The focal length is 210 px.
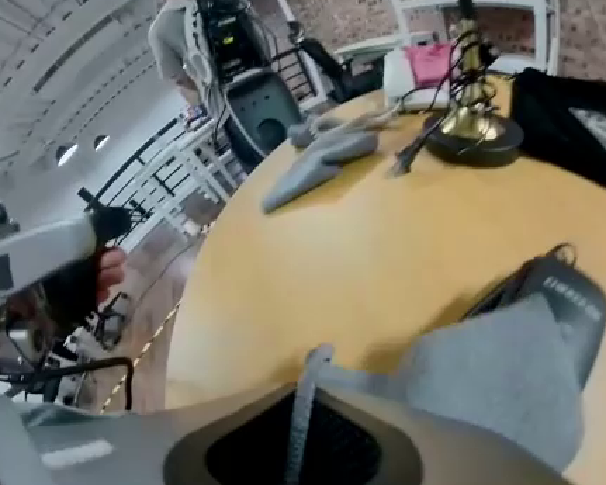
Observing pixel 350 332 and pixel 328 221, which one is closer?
pixel 350 332

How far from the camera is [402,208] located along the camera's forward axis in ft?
0.641

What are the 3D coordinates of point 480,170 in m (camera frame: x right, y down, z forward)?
(0.189, -0.084, 0.190)

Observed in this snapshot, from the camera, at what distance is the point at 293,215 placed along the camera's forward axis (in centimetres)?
25.7

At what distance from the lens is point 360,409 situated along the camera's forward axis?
0.065 metres

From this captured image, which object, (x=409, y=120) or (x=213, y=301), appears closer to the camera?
(x=213, y=301)

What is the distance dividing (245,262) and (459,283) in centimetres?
20.5

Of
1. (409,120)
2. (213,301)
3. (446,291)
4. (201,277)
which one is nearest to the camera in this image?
(446,291)

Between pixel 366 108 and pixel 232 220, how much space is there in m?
0.388

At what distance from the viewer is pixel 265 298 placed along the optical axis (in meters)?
0.186

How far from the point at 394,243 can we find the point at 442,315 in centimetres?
7.2

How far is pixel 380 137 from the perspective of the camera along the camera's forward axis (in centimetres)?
31.4

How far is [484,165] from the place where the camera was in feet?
0.622

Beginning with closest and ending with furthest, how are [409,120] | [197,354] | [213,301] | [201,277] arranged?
[197,354], [213,301], [201,277], [409,120]

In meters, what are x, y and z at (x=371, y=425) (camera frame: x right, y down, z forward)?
(0.024, 0.061, 0.054)

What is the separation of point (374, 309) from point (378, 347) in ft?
0.091

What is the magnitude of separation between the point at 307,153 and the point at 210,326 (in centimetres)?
26.1

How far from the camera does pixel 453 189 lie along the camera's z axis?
18.7cm

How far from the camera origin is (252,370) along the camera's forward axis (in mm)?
140

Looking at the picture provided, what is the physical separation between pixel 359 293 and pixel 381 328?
33 mm

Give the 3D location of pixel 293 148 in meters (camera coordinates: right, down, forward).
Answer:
(-0.019, -0.192, 0.422)

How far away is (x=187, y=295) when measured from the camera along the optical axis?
0.240m
